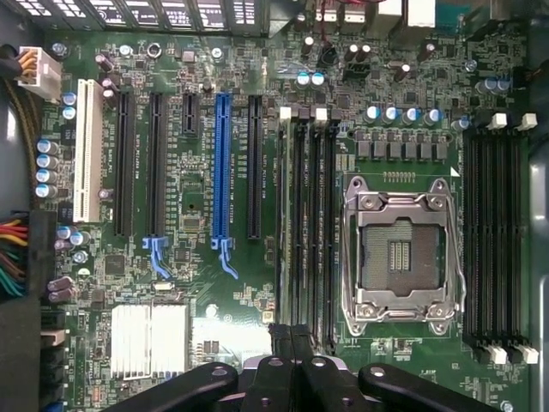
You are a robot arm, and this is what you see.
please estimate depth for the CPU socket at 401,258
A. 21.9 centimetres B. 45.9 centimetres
A
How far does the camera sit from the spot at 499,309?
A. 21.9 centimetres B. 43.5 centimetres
A
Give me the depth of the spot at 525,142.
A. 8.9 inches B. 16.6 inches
A
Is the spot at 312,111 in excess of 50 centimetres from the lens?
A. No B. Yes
A
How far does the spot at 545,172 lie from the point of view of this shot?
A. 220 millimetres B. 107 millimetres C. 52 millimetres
A
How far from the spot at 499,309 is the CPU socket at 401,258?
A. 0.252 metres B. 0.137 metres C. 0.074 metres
C
